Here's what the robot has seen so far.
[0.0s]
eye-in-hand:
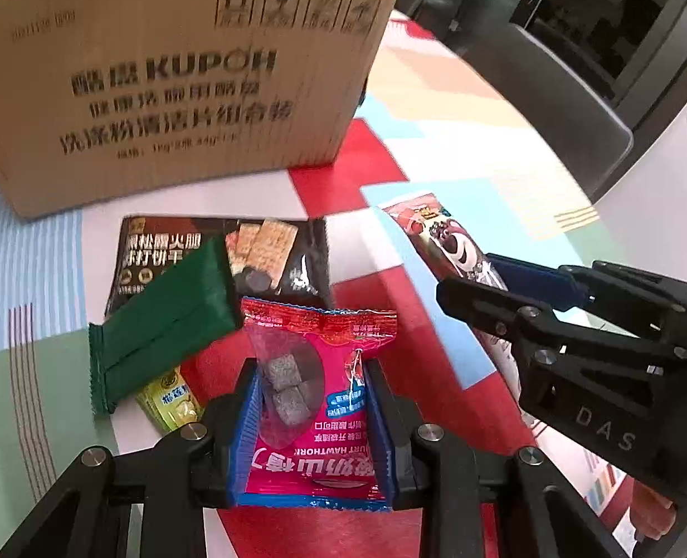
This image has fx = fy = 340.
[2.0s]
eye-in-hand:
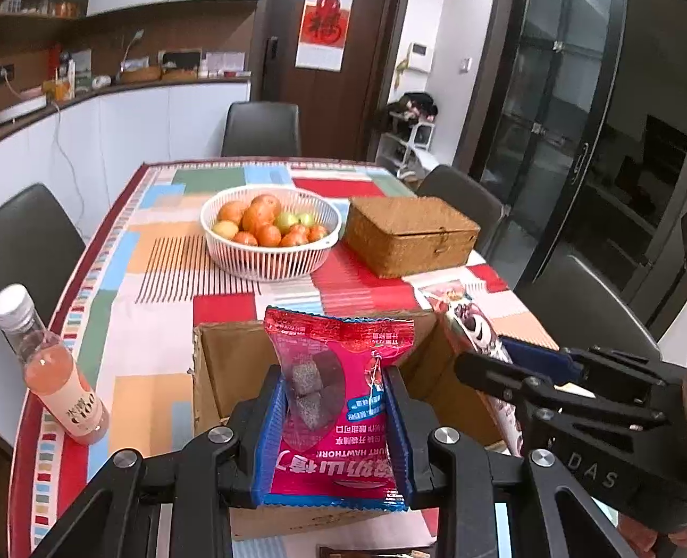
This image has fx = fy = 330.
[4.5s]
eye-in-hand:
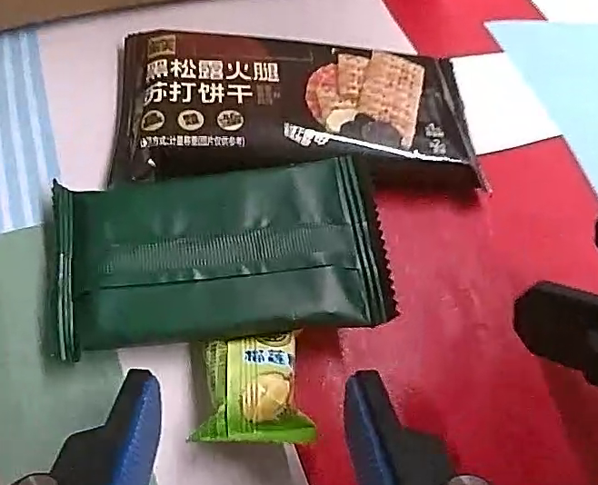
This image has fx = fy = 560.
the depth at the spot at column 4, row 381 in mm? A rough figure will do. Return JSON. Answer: {"estimate_mm": 131}
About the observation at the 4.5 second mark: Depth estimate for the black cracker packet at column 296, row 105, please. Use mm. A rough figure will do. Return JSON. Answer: {"estimate_mm": 170}
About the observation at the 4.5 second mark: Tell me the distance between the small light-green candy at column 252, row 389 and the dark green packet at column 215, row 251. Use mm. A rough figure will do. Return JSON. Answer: {"estimate_mm": 36}
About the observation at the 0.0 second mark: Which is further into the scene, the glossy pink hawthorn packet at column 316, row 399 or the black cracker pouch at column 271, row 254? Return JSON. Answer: {"estimate": "black cracker pouch"}
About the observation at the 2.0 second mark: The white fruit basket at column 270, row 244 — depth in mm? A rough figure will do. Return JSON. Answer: {"estimate_mm": 509}
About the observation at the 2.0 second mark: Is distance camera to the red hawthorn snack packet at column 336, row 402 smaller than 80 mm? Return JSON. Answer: {"estimate": false}
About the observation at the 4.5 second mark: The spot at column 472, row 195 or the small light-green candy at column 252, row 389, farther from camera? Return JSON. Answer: {"estimate": "spot at column 472, row 195"}
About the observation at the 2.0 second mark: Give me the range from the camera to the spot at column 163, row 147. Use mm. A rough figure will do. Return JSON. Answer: {"estimate_mm": 1566}
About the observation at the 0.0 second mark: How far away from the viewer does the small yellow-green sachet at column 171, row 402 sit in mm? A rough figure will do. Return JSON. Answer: {"estimate_mm": 128}
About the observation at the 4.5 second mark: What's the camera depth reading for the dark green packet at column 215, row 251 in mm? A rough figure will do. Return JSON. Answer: {"estimate_mm": 141}
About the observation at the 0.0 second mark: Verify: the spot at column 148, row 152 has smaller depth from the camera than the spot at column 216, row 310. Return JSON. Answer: {"estimate": false}
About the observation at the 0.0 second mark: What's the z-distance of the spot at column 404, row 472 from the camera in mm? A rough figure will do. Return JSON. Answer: {"estimate_mm": 67}
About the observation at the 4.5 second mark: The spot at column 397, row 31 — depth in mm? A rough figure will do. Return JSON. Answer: {"estimate_mm": 222}
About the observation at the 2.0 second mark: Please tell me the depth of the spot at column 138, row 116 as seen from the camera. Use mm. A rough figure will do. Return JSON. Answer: {"estimate_mm": 1394}
